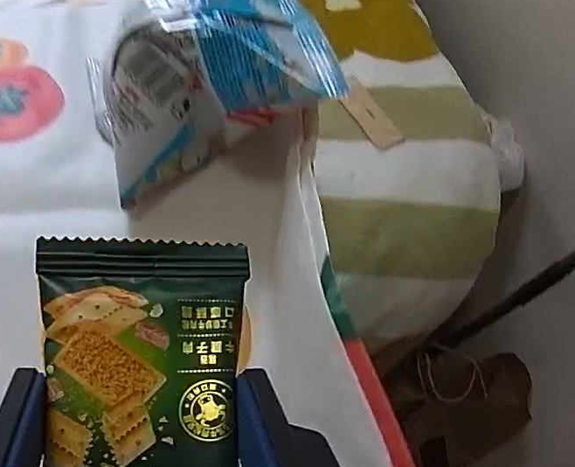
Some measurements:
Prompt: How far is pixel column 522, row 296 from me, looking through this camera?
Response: 48.5 cm

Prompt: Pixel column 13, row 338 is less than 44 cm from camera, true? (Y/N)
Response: Y

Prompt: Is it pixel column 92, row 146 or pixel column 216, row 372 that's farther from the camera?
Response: pixel column 92, row 146

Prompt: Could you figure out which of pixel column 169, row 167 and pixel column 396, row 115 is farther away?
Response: pixel column 396, row 115

